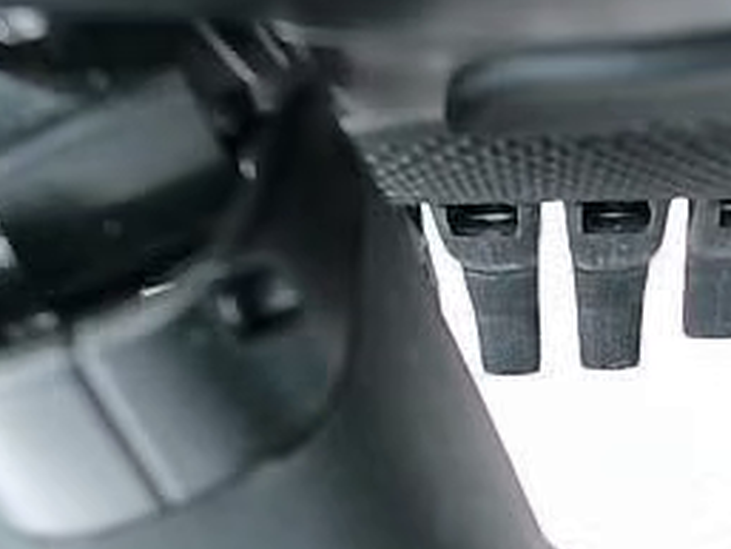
distance camera the point at [428, 226]
[inches] Roughly is fine. Answer: 5 inches
I need to know: is the point at [487, 536] over 2 inches from the camera? Answer: yes
What's the depth of the point at [206, 137] in this frame? [inches] Roughly is fine. Answer: 2 inches
Say the depth of the point at [561, 166]. [inches] Roughly is fine. Answer: 3 inches
Tell me how far into the scene the point at [422, 135] sits, measured from the camera. [inches] Roughly is fine. Answer: 3 inches
Tell me the distance from the viewpoint to the point at [433, 368]. [inches] Roughly is fine. Answer: 3 inches
